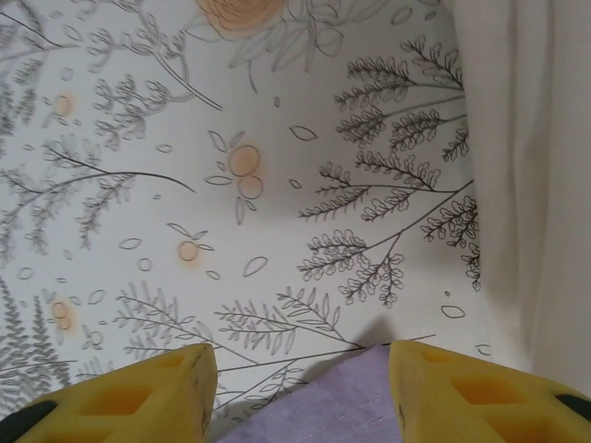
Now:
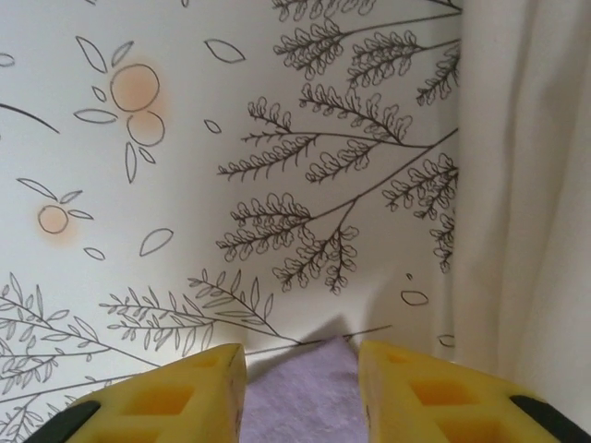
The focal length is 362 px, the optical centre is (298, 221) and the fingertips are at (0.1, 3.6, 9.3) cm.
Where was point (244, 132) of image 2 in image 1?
[317, 187]
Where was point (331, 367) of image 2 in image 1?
[378, 368]
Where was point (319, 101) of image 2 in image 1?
[369, 162]
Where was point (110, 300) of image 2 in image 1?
[222, 309]
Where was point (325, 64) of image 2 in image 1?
[373, 137]
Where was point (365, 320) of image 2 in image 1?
[414, 330]
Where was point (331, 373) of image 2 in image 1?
[378, 372]
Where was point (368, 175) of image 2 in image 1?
[409, 214]
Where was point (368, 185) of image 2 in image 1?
[409, 221]
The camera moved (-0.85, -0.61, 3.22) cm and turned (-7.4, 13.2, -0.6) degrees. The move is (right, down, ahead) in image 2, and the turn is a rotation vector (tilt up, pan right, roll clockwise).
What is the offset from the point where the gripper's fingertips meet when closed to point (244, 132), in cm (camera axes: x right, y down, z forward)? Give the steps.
In image 1: (317, 187)
Lens distortion: small, but the parallax is too slight for a reliable depth
Depth by eye ≈ 8.8 cm
Right of the camera = (x - centre x) * depth / focal length = (244 - 298) * 8.8 / 362 = -1.3 cm
Down from the camera = (y - centre y) * depth / focal length = (132 - 221) * 8.8 / 362 = -2.2 cm
From the fingertips = (right, down, depth) - fingertips = (-1.3, -2.2, 8.8) - (0.1, 3.6, 9.3) = (-1.4, -5.8, -0.5) cm
Between the fingers? no
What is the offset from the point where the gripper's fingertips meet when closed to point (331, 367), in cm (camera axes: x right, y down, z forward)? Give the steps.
In image 1: (378, 368)
Lens distortion: small
Without the rotation = (378, 368) rotated by (7.4, -13.2, 0.6) degrees = (291, 314)
Disparity in y = 314 - 367 = -53 px
Pixels from centre = 314 - 221 = 93 px
Depth = (focal length * move down - pixels from centre * move ahead) / disparity = (362 * (-0.61) - 93 * 3.22) / (-53) = (-220.82 - 299.46) / (-53) = -520.28 / (-53) = 9.8 cm
Right of the camera = (x - centre x) * depth / focal length = (331 - 298) * 9.8 / 362 = 0.9 cm
Down from the camera = (y - centre y) * depth / focal length = (367 - 221) * 9.8 / 362 = 4.0 cm
From the fingertips = (right, down, depth) - fingertips = (0.9, 4.0, 9.8) - (0.1, 3.6, 9.3) = (0.8, 0.4, 0.5) cm
Between the fingers? yes
